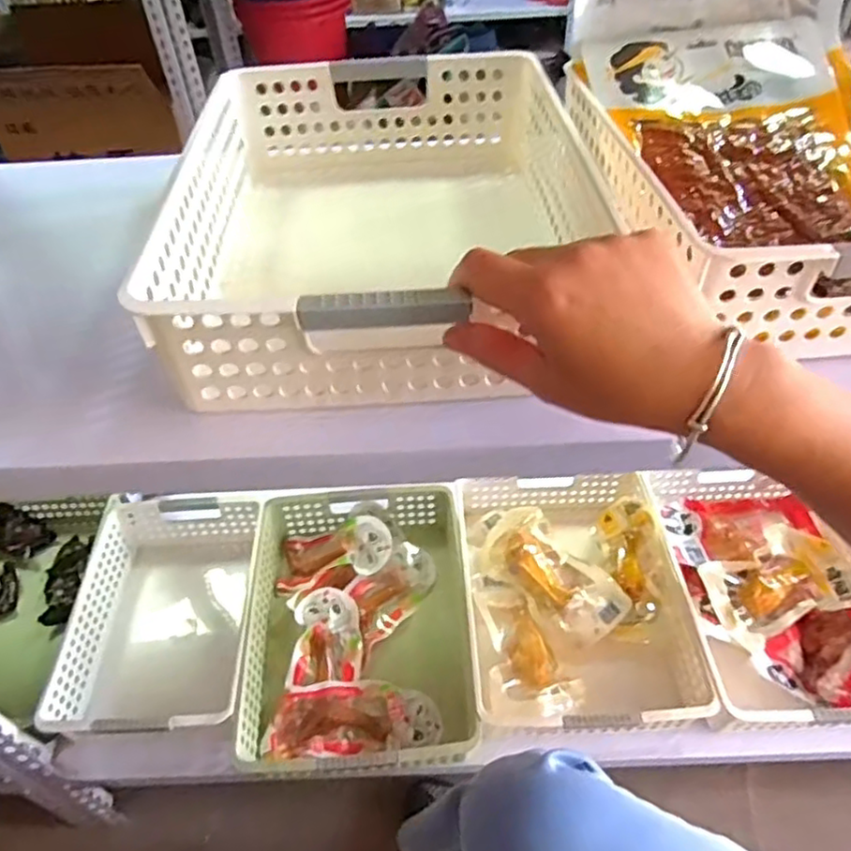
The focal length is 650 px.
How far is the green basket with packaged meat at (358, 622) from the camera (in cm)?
82.4
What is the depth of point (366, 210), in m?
0.405
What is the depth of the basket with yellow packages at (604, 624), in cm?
83.1
